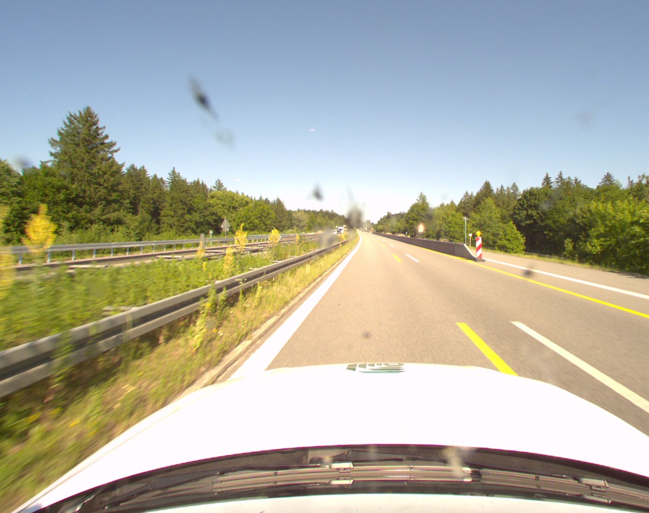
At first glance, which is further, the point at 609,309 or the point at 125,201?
the point at 125,201

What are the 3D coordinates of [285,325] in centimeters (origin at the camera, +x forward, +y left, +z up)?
(611, 60, -111)

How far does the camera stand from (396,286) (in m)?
9.67

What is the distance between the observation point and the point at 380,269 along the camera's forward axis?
14144 mm

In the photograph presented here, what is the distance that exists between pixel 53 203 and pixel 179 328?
4181 cm

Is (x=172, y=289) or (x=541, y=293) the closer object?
(x=172, y=289)

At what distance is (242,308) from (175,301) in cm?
169

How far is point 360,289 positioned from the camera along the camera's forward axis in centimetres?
946

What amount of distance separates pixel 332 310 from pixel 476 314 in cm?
271

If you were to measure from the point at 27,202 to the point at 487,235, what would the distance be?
46.0 m

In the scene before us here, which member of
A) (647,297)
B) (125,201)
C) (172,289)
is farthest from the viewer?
(125,201)

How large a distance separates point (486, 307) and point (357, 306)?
8.44 ft

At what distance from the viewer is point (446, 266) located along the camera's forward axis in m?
14.7

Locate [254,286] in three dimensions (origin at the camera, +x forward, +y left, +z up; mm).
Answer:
(7501, 1364, -578)

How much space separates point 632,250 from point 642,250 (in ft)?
3.35

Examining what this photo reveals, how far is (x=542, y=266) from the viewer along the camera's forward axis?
13.5m

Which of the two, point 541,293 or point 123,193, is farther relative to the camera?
point 123,193

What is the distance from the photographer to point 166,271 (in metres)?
5.54

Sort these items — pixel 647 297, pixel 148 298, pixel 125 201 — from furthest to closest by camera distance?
pixel 125 201, pixel 647 297, pixel 148 298

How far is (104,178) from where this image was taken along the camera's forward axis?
43191 mm

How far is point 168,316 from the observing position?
4.47 metres

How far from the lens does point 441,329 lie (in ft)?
17.6

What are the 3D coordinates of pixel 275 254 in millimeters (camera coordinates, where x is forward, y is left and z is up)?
(11762, 1495, 84)
